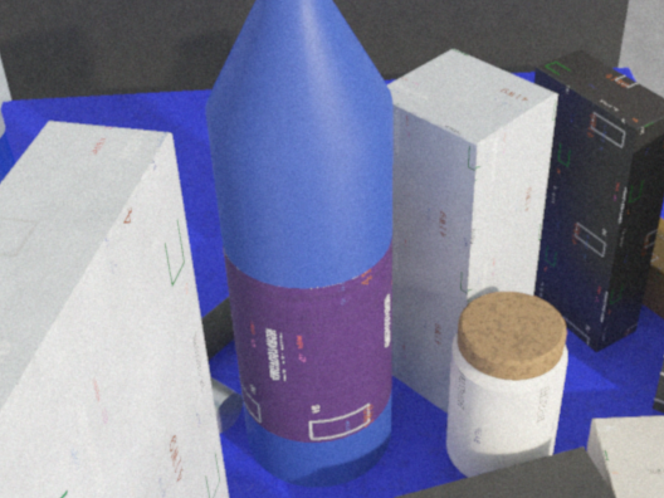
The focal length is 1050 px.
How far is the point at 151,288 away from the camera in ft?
1.37

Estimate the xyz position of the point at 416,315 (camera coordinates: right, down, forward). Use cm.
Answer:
(5.0, 3.9, 61.8)

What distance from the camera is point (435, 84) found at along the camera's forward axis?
554 millimetres

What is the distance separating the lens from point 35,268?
0.36 m

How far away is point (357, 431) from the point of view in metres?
0.58

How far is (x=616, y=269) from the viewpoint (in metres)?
0.64

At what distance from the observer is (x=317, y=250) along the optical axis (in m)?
0.49

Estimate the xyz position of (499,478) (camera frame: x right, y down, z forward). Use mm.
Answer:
(89, 122, 554)

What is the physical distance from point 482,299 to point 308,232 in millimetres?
131

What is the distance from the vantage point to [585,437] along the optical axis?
2.061ft

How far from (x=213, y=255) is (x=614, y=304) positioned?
29.0cm

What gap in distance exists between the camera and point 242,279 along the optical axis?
0.52m

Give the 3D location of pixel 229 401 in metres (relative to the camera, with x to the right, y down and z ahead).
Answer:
(-0.062, 0.092, 0.631)

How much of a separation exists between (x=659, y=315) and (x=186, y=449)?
0.36 meters

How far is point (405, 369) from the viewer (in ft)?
2.15
